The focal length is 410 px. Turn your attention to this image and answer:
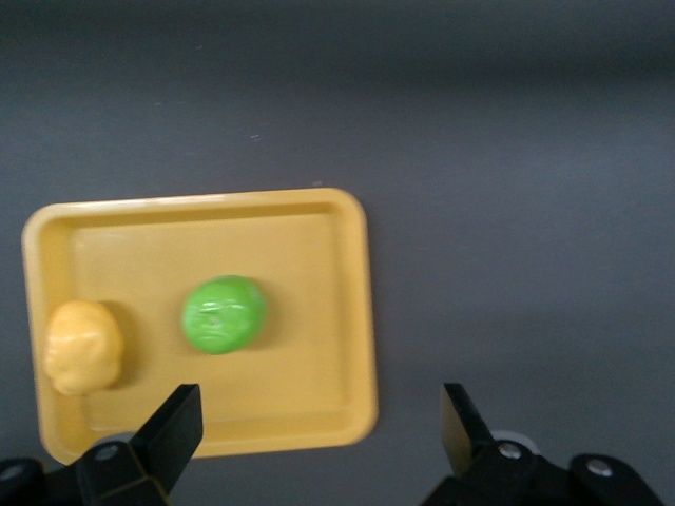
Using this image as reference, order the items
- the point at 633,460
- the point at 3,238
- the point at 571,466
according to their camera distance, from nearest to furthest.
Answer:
the point at 571,466
the point at 3,238
the point at 633,460

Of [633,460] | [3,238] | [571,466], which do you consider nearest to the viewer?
[571,466]

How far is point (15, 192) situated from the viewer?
0.41 metres

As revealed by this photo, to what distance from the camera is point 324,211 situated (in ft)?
1.41

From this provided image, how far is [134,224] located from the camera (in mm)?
421

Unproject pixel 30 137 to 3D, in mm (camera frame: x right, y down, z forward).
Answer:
(-317, -120, 413)

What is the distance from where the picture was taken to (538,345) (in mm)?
455

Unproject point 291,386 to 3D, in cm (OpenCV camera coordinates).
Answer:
(-5.3, 14.3, 44.2)

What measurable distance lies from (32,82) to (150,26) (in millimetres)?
132

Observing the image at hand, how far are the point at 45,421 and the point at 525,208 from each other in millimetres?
544

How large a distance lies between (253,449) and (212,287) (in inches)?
6.87

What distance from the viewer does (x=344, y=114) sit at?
1.410 ft

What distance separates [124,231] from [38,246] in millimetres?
77

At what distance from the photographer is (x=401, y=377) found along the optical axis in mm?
447

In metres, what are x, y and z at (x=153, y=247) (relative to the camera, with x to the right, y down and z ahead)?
(-0.195, -0.008, 0.425)

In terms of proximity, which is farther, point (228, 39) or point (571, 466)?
point (228, 39)

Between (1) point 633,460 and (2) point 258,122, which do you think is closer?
(2) point 258,122

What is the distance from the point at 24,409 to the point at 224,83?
0.40m

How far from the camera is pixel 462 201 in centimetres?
44.1

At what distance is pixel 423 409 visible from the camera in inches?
17.74

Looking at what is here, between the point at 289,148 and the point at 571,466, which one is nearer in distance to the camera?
the point at 571,466

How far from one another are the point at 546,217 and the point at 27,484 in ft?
1.55

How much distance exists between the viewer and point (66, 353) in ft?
1.24
